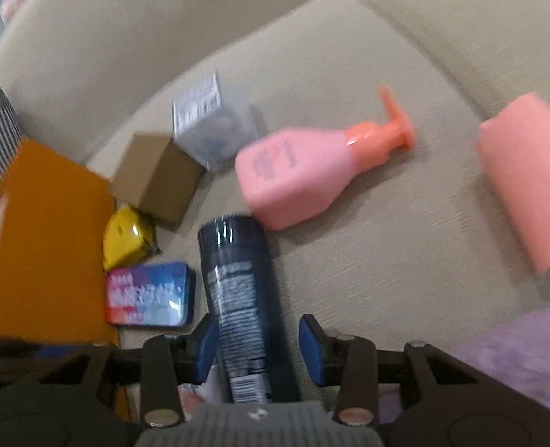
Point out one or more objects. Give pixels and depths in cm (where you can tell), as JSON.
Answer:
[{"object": "dark spray can", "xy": [241, 281], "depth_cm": 18.8}, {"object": "pink cup", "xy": [543, 179]}, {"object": "pink pump bottle", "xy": [296, 171], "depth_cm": 18.7}]

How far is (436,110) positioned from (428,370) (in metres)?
0.19

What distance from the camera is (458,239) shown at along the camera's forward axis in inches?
6.43

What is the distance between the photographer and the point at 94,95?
1.440ft

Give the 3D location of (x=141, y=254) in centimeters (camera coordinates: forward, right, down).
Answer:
(28.0, -11.9, 2.6)

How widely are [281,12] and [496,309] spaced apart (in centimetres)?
44.4

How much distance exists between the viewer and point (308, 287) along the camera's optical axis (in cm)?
19.6

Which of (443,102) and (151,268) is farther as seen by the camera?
(151,268)

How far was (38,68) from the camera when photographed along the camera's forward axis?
384mm

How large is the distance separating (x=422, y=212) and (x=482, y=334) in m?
0.08

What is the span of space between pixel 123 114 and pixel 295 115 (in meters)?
0.34

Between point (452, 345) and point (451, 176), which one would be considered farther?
point (451, 176)

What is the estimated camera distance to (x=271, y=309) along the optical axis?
185 millimetres

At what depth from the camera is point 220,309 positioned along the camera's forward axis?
18.5 centimetres

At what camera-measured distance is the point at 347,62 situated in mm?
259

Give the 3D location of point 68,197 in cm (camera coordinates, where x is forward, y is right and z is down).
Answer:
(28.3, -20.4, -3.0)

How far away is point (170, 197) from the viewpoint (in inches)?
10.42

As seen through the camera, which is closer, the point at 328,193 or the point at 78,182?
the point at 328,193
